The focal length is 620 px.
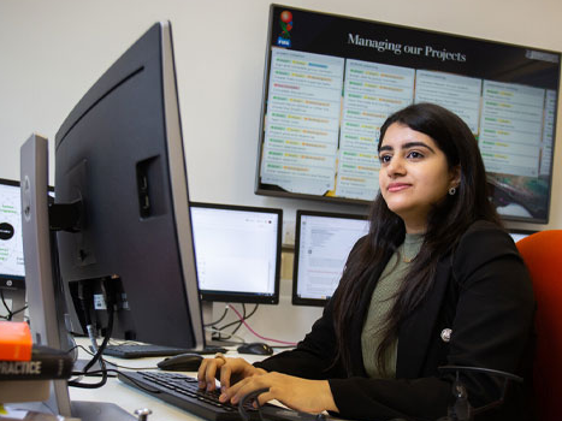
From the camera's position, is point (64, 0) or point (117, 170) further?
point (64, 0)

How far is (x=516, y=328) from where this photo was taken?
3.34 feet

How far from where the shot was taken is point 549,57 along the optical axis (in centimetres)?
249

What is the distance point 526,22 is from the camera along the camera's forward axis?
100 inches

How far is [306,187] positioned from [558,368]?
4.18 feet

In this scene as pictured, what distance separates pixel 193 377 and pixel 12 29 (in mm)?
1404

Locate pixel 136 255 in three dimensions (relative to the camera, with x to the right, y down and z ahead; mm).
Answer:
(-150, 47, 647)

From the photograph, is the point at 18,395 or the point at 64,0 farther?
the point at 64,0

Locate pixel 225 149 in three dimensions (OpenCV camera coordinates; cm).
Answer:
(-20, -21, 221)

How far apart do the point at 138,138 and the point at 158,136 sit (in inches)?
1.7

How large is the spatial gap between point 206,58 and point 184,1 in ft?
0.68

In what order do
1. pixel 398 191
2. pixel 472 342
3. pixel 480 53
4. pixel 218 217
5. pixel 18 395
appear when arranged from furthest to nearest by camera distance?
1. pixel 480 53
2. pixel 218 217
3. pixel 398 191
4. pixel 472 342
5. pixel 18 395

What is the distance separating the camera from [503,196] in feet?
7.90

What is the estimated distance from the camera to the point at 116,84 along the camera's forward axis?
2.22 feet

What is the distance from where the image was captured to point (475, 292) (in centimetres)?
108

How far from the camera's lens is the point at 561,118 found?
2546 mm

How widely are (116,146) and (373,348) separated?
854 mm

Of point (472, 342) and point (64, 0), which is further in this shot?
point (64, 0)

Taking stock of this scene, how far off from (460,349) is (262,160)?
1.29 meters

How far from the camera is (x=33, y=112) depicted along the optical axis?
2.02m

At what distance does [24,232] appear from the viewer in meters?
0.77

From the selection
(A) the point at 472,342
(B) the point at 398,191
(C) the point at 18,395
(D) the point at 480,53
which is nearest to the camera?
(C) the point at 18,395

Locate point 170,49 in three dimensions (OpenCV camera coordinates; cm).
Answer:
(-10, -15, 58)
